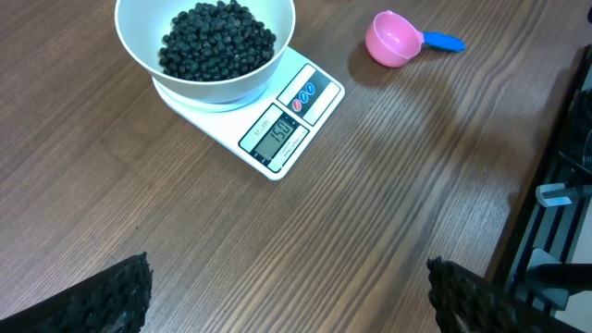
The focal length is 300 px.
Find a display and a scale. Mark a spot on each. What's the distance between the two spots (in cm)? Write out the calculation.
Display: at (270, 144), depth ~ 33.6 cm
Scale: at (265, 126), depth ~ 34.0 cm
Difference in the image plane ~ 2.2 cm
Depth difference = 34.0 - 33.6 = 0.4 cm
Straight-line distance = sqrt(difference in the image plane**2 + depth difference**2) = sqrt(2.2**2 + 0.4**2) = 2.2 cm
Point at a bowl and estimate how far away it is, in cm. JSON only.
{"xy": [144, 17], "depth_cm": 30.7}
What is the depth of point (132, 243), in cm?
30.5
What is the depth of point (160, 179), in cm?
32.9
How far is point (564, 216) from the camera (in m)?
0.353
